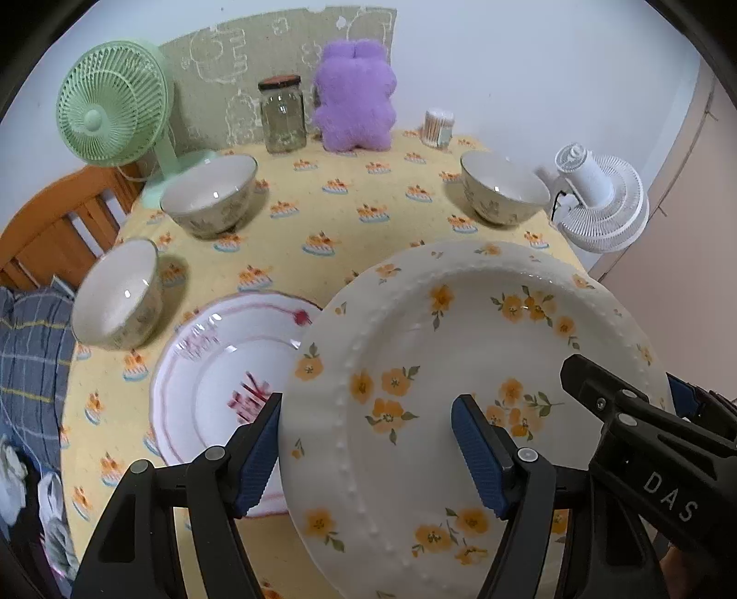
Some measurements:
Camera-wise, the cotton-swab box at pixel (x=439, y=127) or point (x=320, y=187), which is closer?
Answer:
point (x=320, y=187)
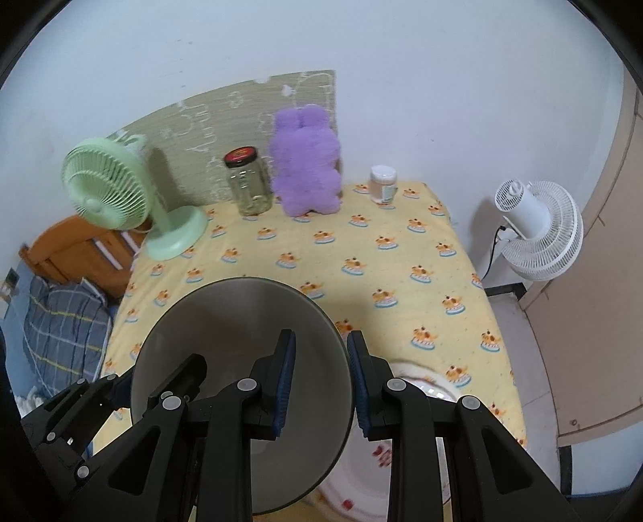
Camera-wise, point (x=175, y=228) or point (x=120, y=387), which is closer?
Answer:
point (x=120, y=387)
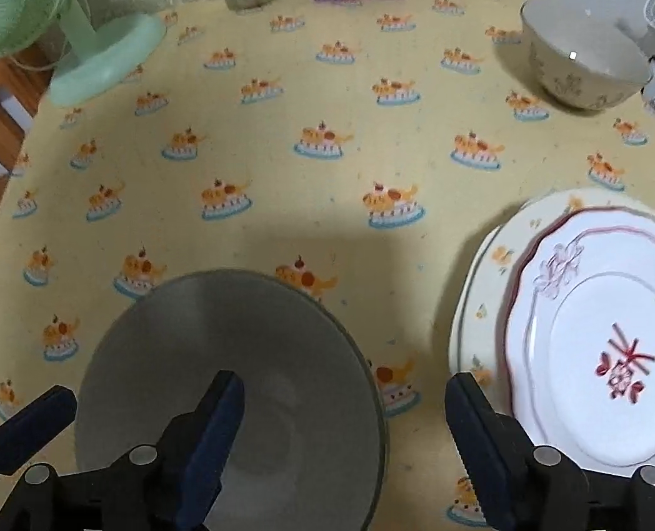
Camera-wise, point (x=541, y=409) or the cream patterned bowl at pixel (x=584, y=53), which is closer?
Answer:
point (x=541, y=409)
